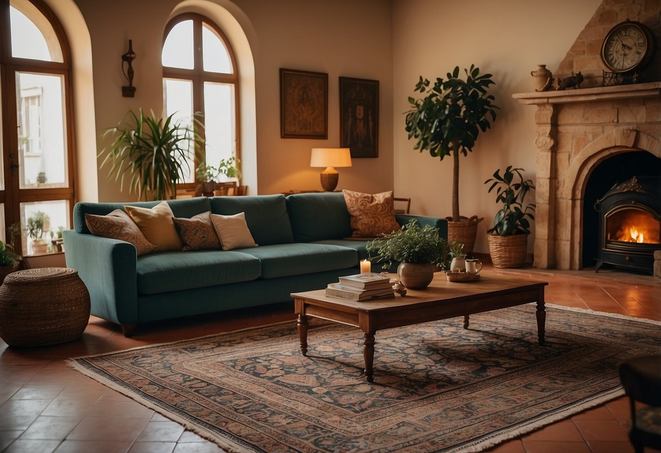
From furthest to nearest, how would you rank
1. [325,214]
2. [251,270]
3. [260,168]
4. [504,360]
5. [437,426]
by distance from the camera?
[260,168], [325,214], [251,270], [504,360], [437,426]

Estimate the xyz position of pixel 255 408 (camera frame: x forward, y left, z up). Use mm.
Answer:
(3061, 333, -804)

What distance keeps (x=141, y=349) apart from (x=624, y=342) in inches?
112

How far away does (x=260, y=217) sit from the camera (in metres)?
5.62

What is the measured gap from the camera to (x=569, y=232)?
22.1ft

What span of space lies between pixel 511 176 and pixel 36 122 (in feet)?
14.9

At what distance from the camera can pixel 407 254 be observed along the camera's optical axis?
3.84m

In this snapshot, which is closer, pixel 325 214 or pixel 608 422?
pixel 608 422

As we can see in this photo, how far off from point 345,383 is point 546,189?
4112 mm

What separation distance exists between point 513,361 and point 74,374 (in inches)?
91.3

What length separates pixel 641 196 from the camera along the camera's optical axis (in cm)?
624

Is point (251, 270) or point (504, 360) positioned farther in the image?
point (251, 270)

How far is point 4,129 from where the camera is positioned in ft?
19.4

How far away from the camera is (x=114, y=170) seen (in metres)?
6.30

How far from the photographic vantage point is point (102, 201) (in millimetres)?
6250

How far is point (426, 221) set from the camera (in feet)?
19.4

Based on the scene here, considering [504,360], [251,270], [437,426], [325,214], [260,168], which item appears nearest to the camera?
[437,426]

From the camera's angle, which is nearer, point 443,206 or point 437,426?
point 437,426

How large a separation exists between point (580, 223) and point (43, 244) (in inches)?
198

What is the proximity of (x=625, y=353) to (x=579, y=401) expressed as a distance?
927 mm

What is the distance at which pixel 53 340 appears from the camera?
4.14m

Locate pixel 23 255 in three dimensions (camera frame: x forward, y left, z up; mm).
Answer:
(6078, 2702, -251)

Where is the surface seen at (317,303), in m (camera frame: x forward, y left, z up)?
(3.70, 0.07, -0.41)
